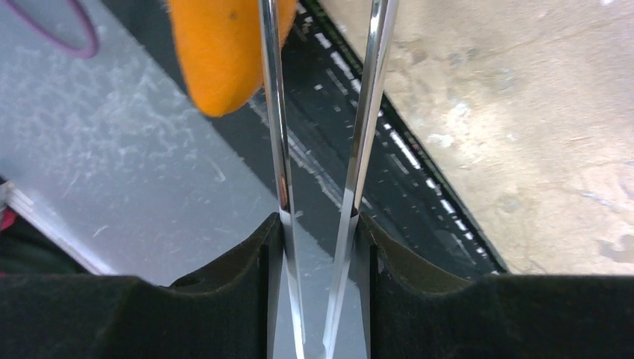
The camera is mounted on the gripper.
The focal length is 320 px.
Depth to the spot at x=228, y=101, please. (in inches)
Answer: 5.8 inches.
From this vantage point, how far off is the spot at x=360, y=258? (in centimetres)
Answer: 11.7 centimetres.
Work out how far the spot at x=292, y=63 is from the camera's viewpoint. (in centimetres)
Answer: 18.8 centimetres.
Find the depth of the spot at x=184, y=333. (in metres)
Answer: 0.047 metres.
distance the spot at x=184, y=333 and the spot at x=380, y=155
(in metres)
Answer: 0.170 metres.
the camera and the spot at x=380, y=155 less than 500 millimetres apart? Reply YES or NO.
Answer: YES.
